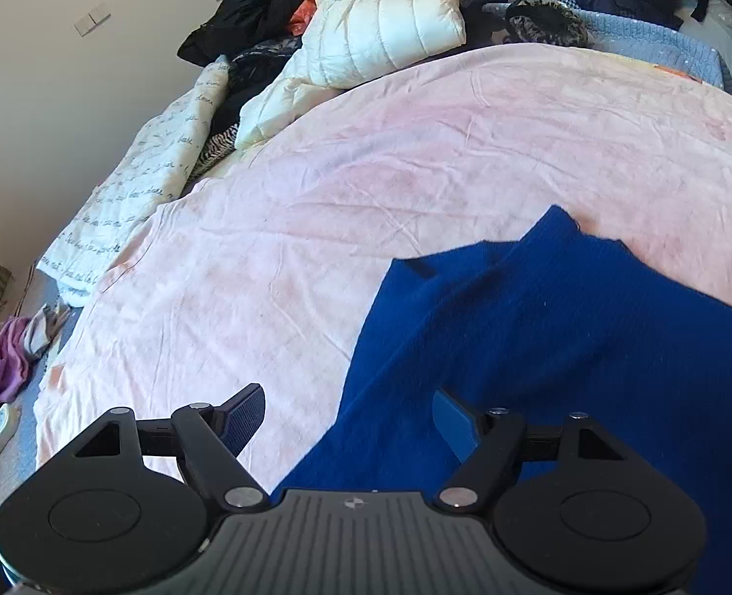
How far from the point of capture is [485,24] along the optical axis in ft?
1.611

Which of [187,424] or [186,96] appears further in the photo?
[186,96]

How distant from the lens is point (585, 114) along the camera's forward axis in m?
0.292

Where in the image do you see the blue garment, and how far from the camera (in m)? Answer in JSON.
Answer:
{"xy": [529, 329], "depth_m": 0.184}

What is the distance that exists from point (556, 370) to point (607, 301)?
0.056 meters

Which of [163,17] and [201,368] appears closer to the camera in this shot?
[201,368]

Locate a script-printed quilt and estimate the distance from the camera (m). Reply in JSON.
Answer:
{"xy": [142, 172], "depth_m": 0.661}

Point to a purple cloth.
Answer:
[6, 359]

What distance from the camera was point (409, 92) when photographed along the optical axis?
419 mm

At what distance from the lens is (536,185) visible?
0.261 metres

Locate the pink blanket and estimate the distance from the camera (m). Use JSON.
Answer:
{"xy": [307, 197], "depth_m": 0.353}

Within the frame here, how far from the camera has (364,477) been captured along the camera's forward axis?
170 mm

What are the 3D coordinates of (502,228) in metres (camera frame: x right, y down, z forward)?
(0.100, -0.051, 0.251)

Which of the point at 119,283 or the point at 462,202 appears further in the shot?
the point at 119,283

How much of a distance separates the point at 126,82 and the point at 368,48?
4.943ft

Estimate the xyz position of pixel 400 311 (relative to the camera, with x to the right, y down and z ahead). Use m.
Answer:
(0.020, 0.009, 0.216)

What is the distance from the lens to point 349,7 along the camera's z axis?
0.487m

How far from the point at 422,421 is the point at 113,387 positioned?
0.302 metres

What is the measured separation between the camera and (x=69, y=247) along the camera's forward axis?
1.937 ft

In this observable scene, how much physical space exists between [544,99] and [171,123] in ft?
2.850

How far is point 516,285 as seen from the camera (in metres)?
0.203

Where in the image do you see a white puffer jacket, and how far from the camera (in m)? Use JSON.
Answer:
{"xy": [382, 20], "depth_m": 0.457}
